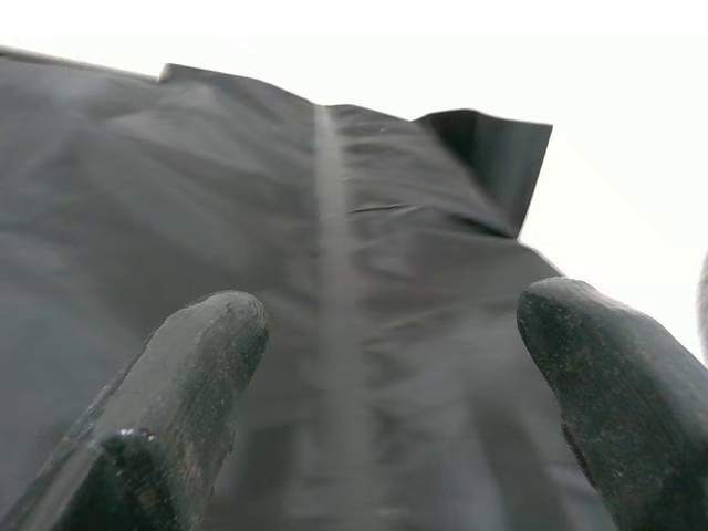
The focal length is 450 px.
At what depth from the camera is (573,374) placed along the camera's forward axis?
0.082 meters

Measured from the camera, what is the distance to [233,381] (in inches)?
3.24

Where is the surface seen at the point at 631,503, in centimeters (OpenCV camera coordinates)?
(4.2, 3.7, 6.7)

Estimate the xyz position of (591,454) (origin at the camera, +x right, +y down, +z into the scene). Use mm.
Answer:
(41, 33, 76)

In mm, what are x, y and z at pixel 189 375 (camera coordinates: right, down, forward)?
(-25, 17, 67)

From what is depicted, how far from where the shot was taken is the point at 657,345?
0.067 metres

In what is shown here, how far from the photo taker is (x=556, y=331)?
8.7 centimetres

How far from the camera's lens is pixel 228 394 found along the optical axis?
80mm

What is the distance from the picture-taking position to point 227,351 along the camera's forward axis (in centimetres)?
8.0

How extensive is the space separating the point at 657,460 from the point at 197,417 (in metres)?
0.067

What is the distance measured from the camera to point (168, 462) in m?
0.060

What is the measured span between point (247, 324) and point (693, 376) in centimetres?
7.4

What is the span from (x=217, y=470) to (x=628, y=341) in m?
0.071

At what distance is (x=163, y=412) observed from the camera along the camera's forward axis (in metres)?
0.060

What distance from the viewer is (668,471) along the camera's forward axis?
60 mm

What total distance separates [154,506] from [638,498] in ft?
0.229

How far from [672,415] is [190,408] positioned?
2.64 inches
